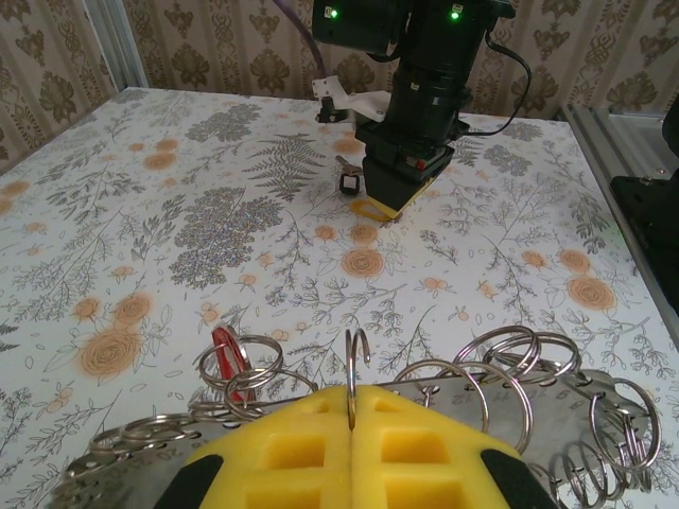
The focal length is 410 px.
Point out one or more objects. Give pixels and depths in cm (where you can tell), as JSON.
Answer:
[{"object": "red key tag", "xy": [225, 355]}, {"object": "keyring", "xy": [351, 355]}, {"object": "metal strip", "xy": [553, 407]}, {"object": "black tag", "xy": [348, 182], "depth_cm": 47.7}]

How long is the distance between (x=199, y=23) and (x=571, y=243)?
632 mm

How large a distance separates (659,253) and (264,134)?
1.561 feet

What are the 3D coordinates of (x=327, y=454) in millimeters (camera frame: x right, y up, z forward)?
(-3, -32, 65)

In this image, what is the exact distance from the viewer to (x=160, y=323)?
335mm

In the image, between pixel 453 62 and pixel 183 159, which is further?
pixel 183 159

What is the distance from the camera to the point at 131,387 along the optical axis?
0.294 m

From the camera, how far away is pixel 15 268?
14.90 inches

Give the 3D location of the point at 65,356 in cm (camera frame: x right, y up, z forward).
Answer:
(-21.1, -7.7, 31.1)

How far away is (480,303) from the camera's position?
0.351 metres

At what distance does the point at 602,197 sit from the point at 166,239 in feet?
1.561

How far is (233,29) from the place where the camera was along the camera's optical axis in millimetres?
652

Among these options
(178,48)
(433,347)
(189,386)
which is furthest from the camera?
(178,48)

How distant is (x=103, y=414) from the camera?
0.916 ft

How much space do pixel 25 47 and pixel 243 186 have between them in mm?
374

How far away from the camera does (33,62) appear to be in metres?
0.561

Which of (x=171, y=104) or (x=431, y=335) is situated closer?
(x=431, y=335)

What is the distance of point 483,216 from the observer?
1.440ft
